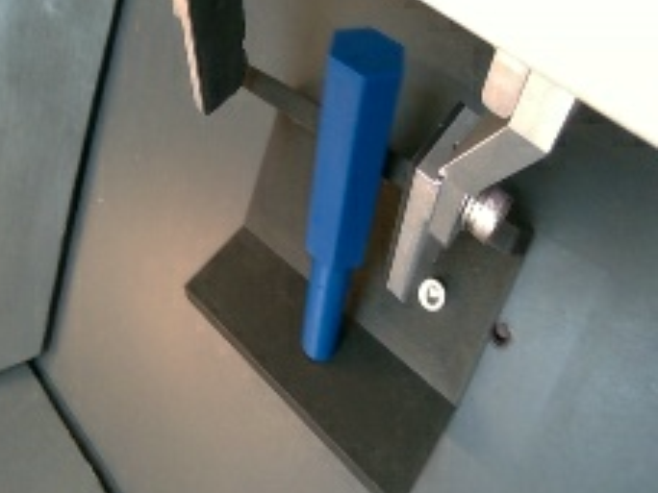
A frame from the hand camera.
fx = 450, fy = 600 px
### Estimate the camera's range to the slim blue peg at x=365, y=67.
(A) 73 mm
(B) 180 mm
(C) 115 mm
(C)

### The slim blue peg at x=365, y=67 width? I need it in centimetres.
1.9 cm.

